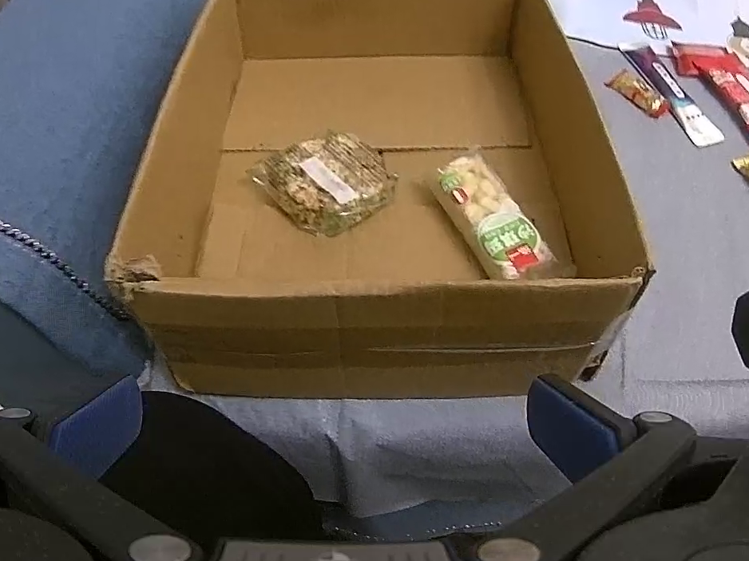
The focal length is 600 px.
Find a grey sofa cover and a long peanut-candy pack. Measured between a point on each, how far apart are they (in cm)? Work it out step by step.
Grey sofa cover: at (713, 355), depth ≈ 36.2 cm
Long peanut-candy pack: at (494, 216), depth ≈ 38.8 cm
Difference in the image plane ≈ 19.5 cm
Depth difference = 38.8 - 36.2 = 2.6 cm
Total distance = √(difference in the image plane² + depth difference²) = √(19.5² + 2.6²) = 19.7 cm
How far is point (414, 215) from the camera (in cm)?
43.6
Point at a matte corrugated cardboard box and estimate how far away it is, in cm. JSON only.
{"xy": [395, 331], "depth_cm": 31.3}
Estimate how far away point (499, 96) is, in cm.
51.2
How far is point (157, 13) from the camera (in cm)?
47.8
